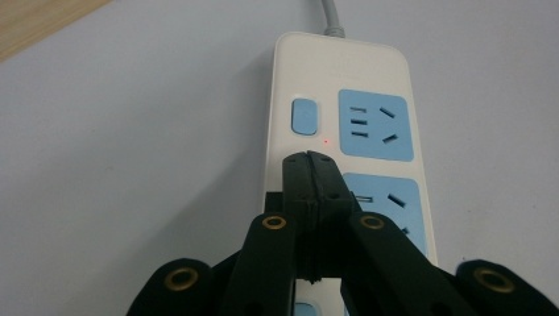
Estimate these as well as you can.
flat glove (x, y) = not in frame
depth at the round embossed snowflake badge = not found
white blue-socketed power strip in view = yes
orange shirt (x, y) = not in the image
